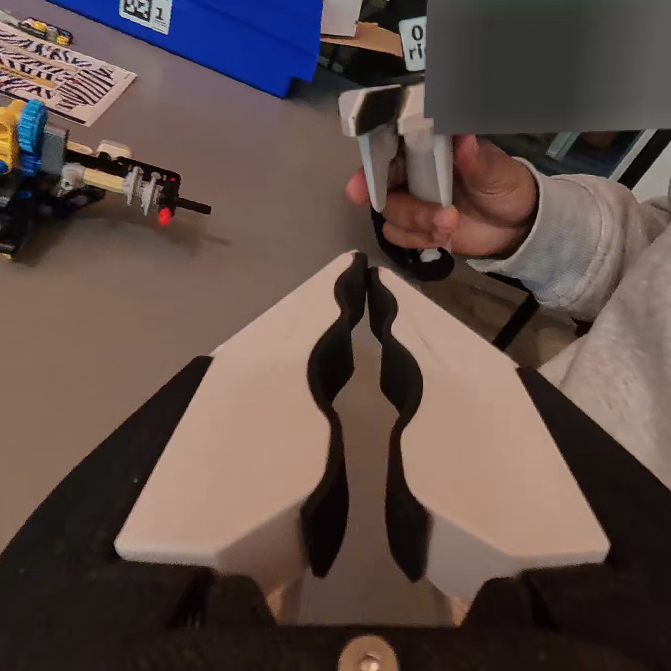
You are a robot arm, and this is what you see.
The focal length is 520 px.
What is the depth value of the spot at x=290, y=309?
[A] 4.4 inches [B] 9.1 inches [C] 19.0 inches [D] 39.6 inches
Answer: [A] 4.4 inches
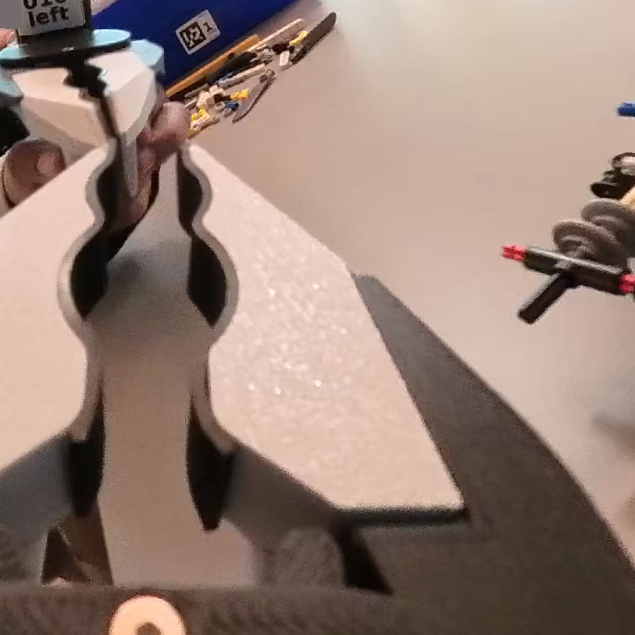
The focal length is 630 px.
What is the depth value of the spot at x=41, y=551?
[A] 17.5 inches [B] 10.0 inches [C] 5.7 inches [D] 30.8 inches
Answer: [B] 10.0 inches
